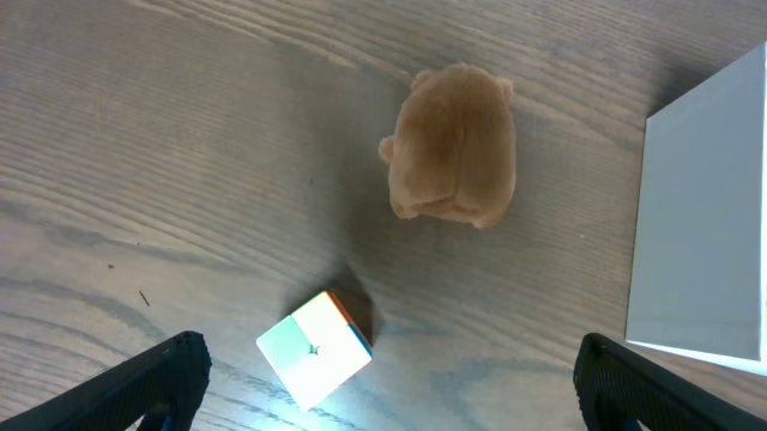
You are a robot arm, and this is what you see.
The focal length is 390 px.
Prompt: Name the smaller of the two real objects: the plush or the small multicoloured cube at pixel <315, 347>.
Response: the small multicoloured cube

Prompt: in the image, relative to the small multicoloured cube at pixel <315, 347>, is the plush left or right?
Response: right

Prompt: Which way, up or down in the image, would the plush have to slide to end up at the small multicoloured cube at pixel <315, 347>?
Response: down

